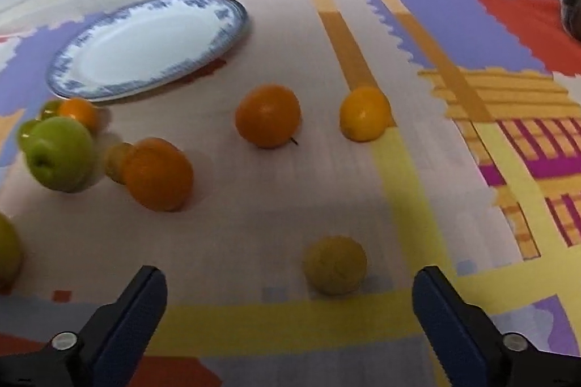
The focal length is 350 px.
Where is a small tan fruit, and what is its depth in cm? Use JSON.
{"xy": [335, 265], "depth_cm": 14.8}
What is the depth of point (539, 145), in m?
0.22
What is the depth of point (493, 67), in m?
0.29
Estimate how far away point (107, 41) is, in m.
0.34
